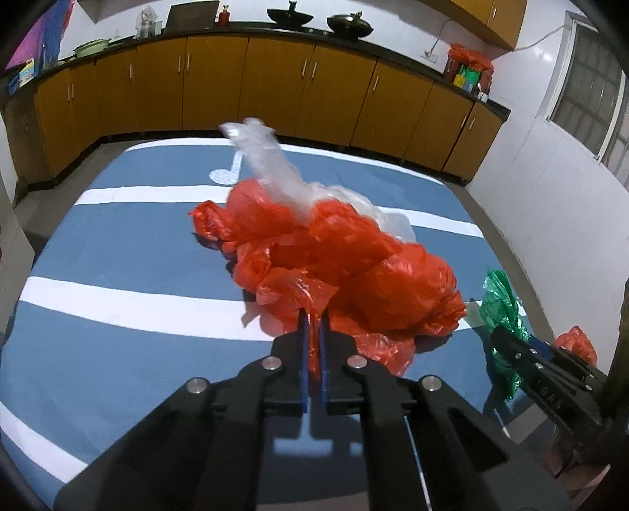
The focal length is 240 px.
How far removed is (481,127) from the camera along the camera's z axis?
1327mm

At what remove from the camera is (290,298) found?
4.85 inches

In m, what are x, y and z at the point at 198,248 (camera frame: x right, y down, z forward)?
(-0.092, -0.008, 0.176)

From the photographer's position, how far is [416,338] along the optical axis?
0.17m

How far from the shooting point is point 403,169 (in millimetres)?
376

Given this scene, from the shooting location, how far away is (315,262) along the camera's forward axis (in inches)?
4.86

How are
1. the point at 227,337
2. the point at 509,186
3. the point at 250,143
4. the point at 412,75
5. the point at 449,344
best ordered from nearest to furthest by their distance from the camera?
the point at 250,143
the point at 227,337
the point at 449,344
the point at 412,75
the point at 509,186

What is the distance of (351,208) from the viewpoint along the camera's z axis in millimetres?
121

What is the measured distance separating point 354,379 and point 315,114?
1549 mm

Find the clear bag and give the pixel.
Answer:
[267, 157]

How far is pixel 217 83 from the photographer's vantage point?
1.07 metres

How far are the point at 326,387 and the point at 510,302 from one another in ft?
0.60

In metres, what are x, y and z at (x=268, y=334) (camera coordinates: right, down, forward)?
(-0.029, 0.048, 0.145)

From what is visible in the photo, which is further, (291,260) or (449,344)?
(449,344)

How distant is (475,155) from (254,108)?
67.60 inches

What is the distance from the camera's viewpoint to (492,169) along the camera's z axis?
147.7 cm

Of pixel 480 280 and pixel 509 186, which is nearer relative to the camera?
pixel 480 280

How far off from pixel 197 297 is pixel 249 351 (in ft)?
0.17
